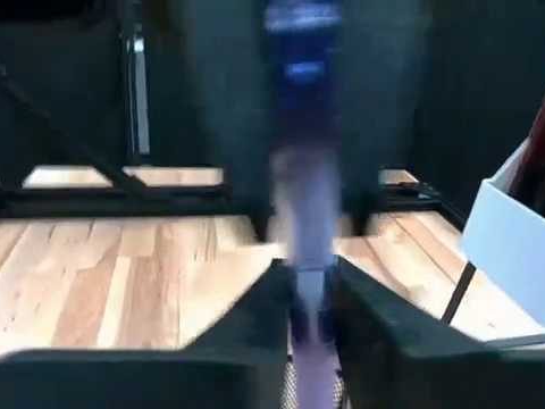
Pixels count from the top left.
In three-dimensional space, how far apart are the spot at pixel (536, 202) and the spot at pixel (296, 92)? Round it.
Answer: ~24 cm
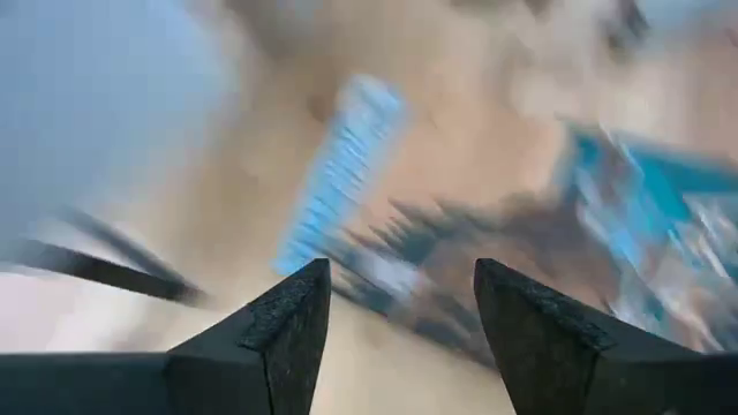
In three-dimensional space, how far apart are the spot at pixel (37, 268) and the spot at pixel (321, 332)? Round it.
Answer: ~30 cm
